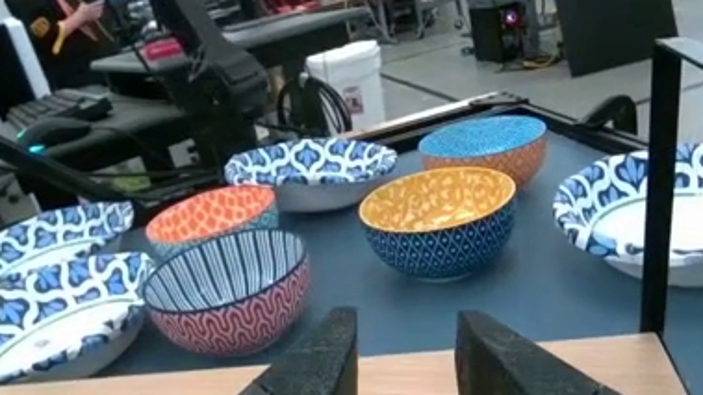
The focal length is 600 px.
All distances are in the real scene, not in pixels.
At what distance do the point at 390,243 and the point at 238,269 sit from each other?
0.122m

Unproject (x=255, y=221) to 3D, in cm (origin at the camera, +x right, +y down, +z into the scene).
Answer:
(-8.1, 2.1, 50.9)

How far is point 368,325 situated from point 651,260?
20.2cm

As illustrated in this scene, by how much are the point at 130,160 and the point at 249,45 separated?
31.7 cm

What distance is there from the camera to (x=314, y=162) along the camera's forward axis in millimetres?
724

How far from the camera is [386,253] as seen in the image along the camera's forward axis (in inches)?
17.40

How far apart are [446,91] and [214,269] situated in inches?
183.62

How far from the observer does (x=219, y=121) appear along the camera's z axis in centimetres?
73.6

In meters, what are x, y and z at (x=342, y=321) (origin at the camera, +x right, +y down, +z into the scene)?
(-0.002, 0.020, 0.097)

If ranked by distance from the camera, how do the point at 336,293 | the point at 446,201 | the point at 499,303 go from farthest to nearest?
1. the point at 446,201
2. the point at 336,293
3. the point at 499,303

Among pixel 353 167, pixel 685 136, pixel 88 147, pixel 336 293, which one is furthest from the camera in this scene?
pixel 685 136

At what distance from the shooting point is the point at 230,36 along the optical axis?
49.82 inches

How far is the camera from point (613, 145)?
24.52 inches

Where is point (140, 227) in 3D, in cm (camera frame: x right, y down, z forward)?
(-24.8, 3.5, 70.5)

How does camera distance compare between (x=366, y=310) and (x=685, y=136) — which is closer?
(x=366, y=310)

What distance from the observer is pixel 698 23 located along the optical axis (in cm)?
447.0

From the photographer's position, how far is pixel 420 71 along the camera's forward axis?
5.783 metres

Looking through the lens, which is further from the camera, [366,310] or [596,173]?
[596,173]

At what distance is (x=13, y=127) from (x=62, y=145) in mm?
287

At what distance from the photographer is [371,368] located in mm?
311

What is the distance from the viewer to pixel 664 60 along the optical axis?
23.4 cm

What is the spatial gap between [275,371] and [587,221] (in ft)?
1.396

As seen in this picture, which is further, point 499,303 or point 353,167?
point 353,167
